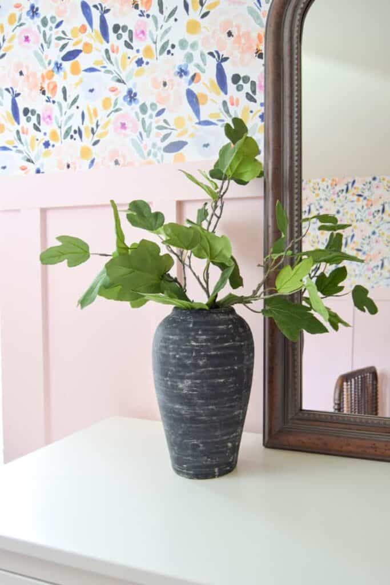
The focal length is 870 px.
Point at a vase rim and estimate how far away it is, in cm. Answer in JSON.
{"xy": [204, 311], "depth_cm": 146.6}
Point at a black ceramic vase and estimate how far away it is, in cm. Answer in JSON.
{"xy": [203, 388], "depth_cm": 143.5}
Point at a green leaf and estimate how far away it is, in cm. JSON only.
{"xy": [175, 301], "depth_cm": 143.9}
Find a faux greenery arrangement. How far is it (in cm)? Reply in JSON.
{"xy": [213, 249], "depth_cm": 140.0}
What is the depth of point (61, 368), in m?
1.967
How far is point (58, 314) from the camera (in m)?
1.962
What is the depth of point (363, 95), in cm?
156.6
